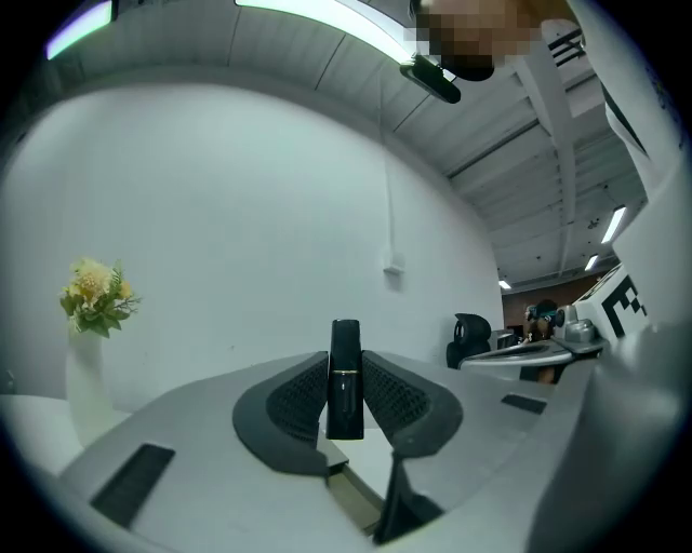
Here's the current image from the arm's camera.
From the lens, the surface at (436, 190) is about 116.4 cm away.
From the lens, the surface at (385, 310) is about 61.6 cm away.
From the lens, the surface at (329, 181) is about 62.5 cm away.
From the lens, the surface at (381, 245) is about 68.0 cm away.
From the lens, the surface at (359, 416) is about 8.7 cm away.
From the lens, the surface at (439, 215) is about 106.4 cm away.
